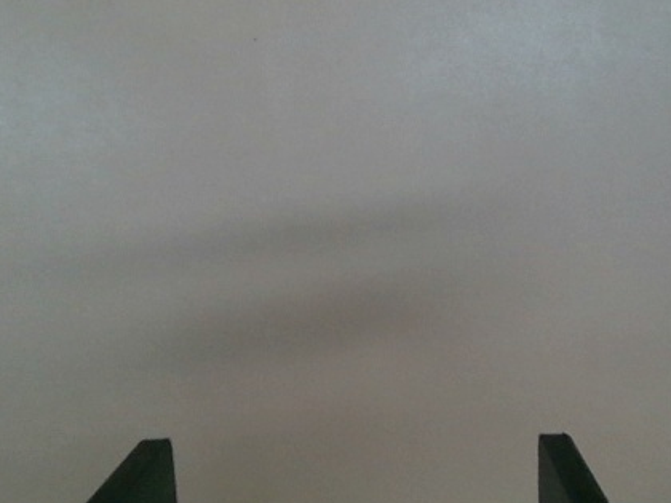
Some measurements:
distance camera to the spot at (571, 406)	0.645 m
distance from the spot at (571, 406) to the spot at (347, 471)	0.256 m
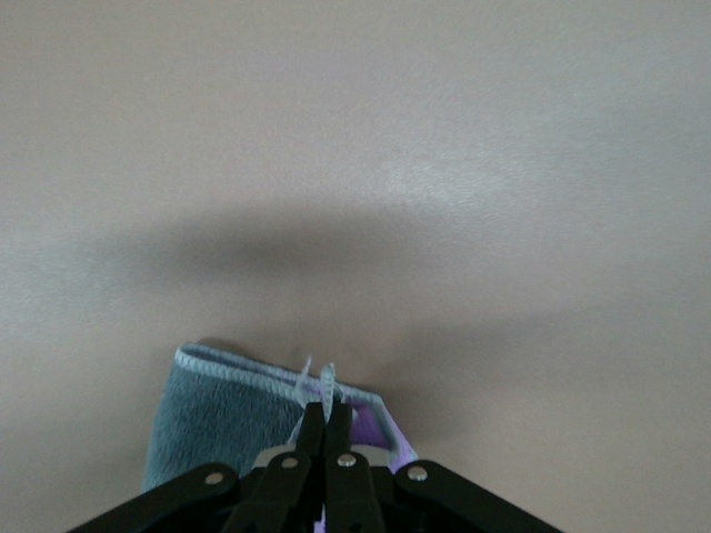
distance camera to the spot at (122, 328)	0.192 m
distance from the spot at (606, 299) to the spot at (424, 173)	0.097 m
